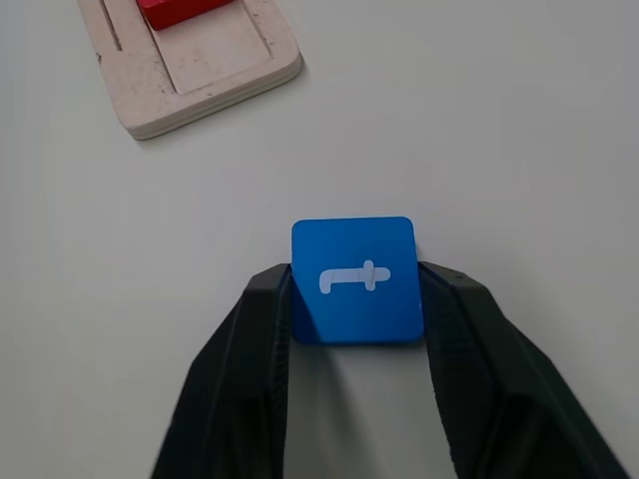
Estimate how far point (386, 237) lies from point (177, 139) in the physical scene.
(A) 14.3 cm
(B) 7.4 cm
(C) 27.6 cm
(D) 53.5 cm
B

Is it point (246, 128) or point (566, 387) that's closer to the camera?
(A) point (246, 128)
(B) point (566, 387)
B

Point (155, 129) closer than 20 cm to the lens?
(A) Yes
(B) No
A

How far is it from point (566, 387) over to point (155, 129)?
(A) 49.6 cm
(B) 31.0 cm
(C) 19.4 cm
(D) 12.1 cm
D

